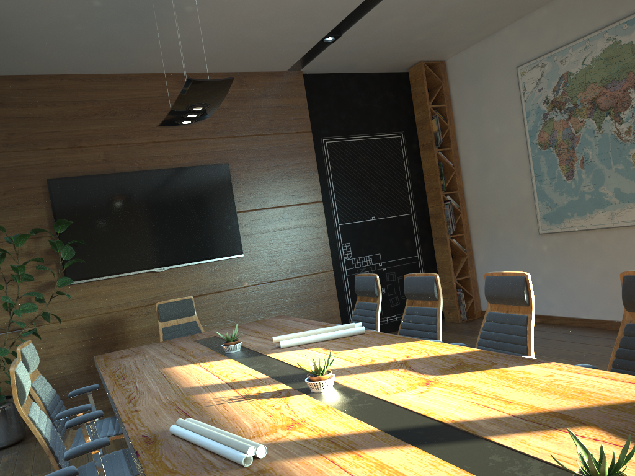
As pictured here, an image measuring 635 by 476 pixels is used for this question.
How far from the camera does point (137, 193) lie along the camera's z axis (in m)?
6.27

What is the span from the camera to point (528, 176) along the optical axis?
22.4ft

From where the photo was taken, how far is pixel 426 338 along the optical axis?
4.10 metres

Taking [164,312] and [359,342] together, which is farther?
[164,312]

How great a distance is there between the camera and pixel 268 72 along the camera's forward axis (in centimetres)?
705

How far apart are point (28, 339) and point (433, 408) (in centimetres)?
511

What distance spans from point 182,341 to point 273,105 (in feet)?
11.8

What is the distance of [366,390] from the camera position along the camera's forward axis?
2.50m

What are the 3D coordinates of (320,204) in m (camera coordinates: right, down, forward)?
(0.04, -0.78, 7.33)

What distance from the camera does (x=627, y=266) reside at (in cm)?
583

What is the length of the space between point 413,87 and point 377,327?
4439 mm

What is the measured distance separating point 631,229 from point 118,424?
525 centimetres

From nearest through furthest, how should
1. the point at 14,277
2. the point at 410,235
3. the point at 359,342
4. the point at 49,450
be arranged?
the point at 49,450 < the point at 359,342 < the point at 14,277 < the point at 410,235

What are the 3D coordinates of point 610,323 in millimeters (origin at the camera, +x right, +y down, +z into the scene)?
(3246, 663, 6087)

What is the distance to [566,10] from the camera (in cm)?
599

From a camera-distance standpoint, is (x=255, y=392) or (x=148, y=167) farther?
(x=148, y=167)

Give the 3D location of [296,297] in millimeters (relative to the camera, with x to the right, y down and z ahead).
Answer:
(-278, 440, 7149)

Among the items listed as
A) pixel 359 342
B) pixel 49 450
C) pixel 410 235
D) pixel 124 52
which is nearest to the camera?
pixel 49 450

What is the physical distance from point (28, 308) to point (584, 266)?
596cm

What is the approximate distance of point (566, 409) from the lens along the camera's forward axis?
191 cm

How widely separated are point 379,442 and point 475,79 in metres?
6.57

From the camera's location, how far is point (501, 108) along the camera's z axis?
7.04 metres

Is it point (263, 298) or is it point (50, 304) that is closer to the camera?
point (50, 304)
